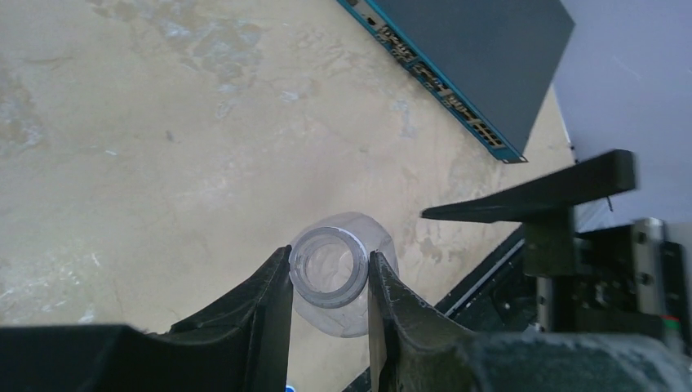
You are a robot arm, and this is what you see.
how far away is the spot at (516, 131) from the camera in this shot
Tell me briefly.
The camera is separated from the spot at (516, 131) by 54.7 centimeters.
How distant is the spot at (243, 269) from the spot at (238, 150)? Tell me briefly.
The straight-line distance between the spot at (238, 150) and the spot at (243, 269) is 13.1 centimeters.
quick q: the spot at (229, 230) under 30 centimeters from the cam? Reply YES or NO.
NO.
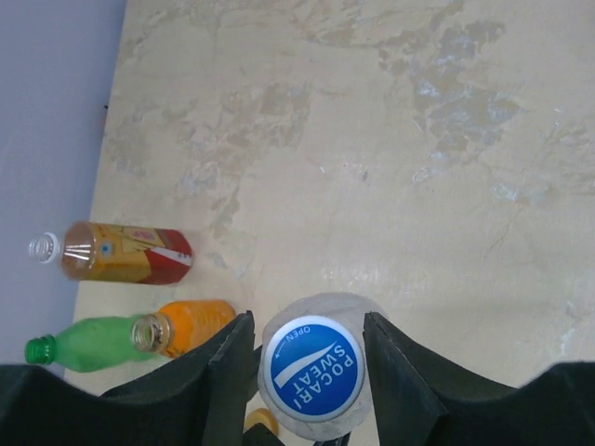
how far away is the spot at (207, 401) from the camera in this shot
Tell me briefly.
The camera is separated from the spot at (207, 401) by 7.9 centimeters.
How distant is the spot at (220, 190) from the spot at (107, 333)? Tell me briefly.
The straight-line distance between the spot at (107, 333) and the spot at (220, 190) is 21.7 centimeters.
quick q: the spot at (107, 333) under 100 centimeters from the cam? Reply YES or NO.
YES.
